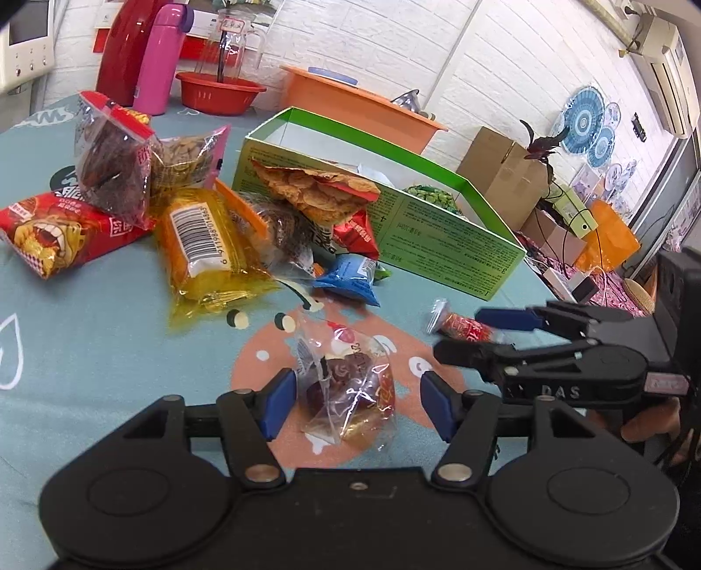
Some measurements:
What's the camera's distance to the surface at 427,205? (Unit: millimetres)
257
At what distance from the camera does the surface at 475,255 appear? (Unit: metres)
0.29
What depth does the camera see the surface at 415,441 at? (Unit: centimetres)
17
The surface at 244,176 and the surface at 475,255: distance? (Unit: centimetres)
22
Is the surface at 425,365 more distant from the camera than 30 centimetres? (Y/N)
N.
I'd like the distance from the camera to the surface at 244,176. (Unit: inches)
9
